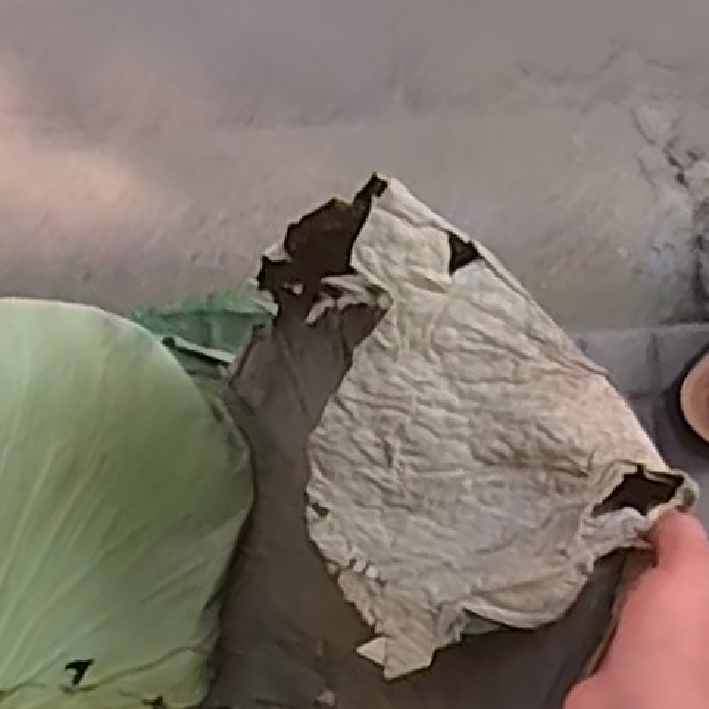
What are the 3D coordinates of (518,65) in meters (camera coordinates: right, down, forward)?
(0.135, -0.238, 0.918)

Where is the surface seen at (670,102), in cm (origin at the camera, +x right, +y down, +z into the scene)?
(24.7, -19.7, 87.2)

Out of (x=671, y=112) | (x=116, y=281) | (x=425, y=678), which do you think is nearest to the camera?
(x=425, y=678)

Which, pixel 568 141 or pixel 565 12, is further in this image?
pixel 565 12

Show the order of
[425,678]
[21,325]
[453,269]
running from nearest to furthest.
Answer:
[453,269]
[425,678]
[21,325]

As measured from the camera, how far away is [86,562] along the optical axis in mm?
613

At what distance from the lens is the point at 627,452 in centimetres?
45.0

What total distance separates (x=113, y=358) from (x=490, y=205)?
297 millimetres

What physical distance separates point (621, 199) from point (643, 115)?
0.121 metres

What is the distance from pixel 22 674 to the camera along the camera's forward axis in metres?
0.587

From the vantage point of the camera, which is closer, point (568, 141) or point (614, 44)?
point (568, 141)

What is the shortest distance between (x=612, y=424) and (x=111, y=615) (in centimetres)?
31.6

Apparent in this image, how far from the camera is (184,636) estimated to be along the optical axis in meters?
0.606

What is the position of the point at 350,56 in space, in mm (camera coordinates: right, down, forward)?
(-3, -239, 897)

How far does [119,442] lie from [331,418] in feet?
0.755

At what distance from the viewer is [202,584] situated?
610 millimetres

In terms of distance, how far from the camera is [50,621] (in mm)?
602

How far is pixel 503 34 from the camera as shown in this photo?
36.29 inches

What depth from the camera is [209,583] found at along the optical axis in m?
0.609

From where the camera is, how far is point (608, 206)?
78.3 centimetres

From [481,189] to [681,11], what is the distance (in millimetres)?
303

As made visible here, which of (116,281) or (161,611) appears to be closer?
(161,611)

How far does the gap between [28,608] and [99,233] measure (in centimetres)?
29.6
